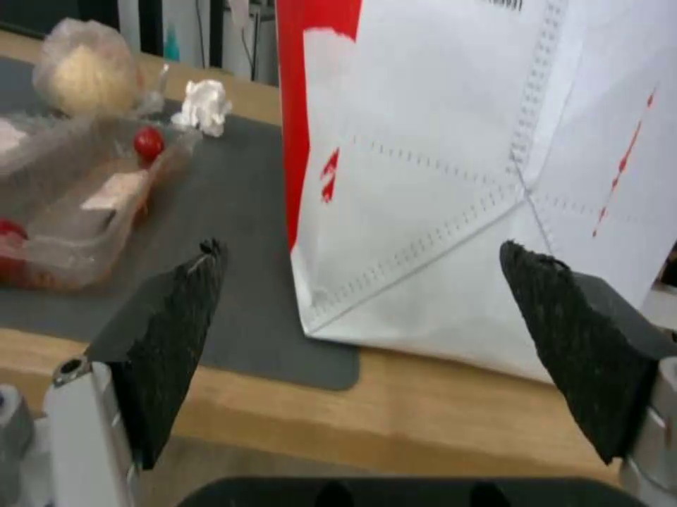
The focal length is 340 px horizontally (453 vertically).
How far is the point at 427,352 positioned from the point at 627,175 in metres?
0.126

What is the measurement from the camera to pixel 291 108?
213 millimetres

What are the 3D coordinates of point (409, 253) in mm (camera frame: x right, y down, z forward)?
(39, 0, 191)

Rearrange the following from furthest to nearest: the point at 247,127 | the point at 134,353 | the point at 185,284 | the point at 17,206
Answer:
the point at 247,127 → the point at 17,206 → the point at 185,284 → the point at 134,353

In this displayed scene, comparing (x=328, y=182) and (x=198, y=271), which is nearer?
(x=198, y=271)

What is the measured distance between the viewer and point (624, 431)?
0.078m

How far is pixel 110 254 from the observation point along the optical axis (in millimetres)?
207

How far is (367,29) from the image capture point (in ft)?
0.531

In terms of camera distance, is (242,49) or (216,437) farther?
(242,49)

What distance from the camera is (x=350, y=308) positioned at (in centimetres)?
20.5

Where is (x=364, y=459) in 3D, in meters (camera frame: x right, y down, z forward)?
(0.013, 0.084, 0.185)

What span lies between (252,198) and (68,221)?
14.4 cm

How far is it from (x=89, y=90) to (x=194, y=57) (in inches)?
39.98

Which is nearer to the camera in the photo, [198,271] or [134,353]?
[134,353]

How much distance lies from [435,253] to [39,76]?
0.466 meters

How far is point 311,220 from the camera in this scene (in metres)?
0.201

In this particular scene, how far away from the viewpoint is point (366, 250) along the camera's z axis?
194mm

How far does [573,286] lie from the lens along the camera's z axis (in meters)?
0.093

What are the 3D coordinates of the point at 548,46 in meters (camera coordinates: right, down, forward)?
(0.093, -0.070, 0.153)

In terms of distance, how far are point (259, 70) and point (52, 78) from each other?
5.645ft

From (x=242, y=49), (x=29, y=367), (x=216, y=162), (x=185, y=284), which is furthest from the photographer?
(x=242, y=49)

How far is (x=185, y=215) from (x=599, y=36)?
0.289 meters

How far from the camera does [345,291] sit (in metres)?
0.203
